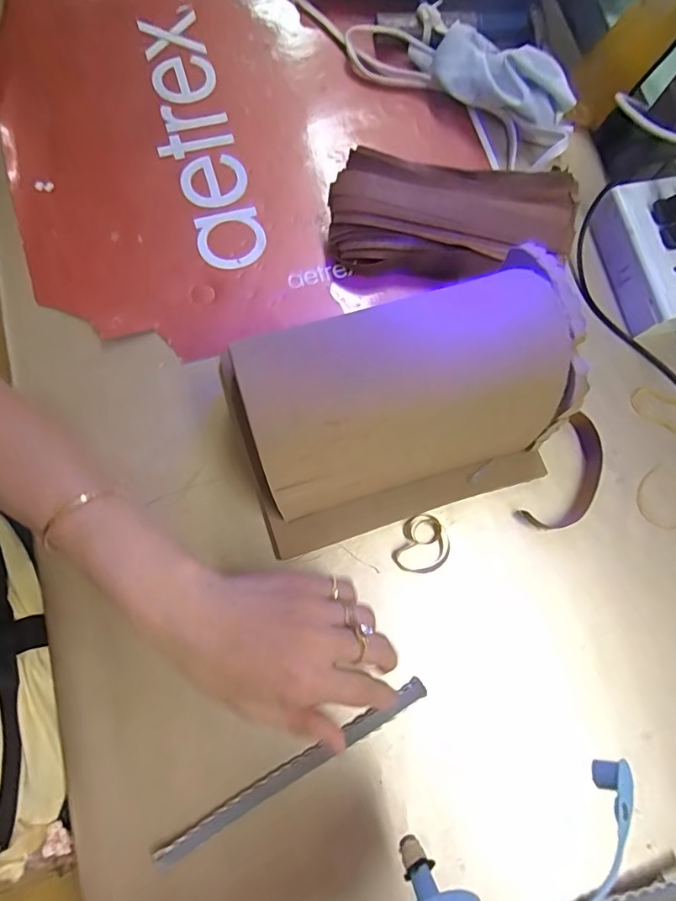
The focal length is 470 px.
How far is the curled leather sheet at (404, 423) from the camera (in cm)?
30.6
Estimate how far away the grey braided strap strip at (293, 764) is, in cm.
30.5
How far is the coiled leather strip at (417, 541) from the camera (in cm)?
34.4
